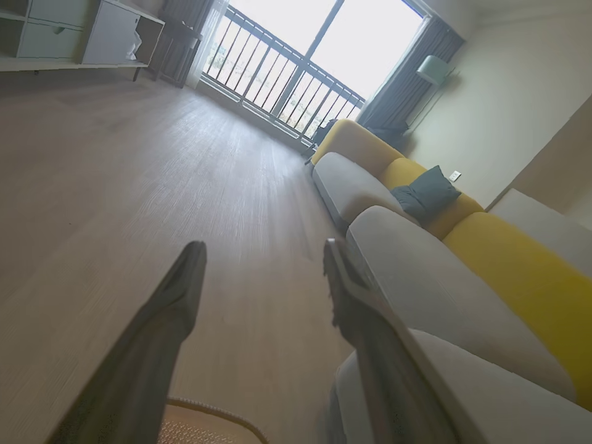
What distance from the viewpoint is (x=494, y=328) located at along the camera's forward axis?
1.004 m

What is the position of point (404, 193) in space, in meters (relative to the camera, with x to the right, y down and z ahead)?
(0.758, -0.203, 2.189)

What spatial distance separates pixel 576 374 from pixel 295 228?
1270 millimetres

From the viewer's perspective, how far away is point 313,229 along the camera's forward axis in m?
1.810

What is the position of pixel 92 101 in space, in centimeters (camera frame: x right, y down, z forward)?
(-107.4, -63.7, 148.8)

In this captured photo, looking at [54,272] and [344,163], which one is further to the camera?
[344,163]

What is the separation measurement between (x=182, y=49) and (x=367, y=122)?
6.934 feet

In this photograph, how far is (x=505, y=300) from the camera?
1.468m

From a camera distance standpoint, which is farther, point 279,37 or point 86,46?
point 279,37

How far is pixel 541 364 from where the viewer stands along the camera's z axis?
99.2cm

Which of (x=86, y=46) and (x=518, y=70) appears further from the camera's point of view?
(x=518, y=70)

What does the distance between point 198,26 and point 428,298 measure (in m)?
3.157

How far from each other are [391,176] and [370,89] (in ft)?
4.697

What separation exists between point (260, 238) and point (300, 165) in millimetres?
1774

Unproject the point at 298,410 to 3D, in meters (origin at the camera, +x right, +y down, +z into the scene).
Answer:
(0.006, 0.471, 0.765)

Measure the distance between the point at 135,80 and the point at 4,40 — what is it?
136.8 centimetres

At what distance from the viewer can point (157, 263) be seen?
86.9cm

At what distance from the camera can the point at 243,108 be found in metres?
3.380

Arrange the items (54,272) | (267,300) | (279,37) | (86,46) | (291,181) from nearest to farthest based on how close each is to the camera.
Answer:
(54,272), (267,300), (86,46), (291,181), (279,37)

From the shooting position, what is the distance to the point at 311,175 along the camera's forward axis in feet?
9.452

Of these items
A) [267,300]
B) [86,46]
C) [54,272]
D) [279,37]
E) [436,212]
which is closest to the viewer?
[54,272]

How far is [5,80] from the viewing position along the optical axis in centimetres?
115.1

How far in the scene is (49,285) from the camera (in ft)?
2.056
